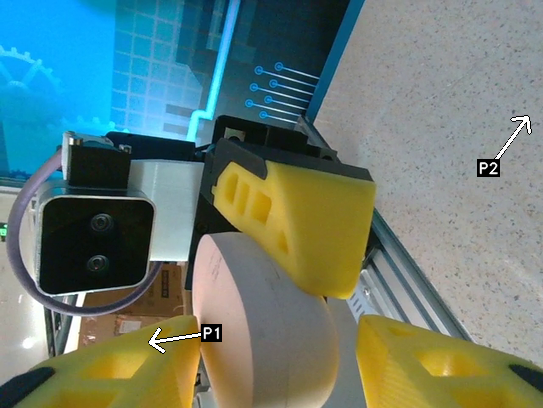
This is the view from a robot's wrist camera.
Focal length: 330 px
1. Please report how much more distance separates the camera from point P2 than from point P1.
9.2 in
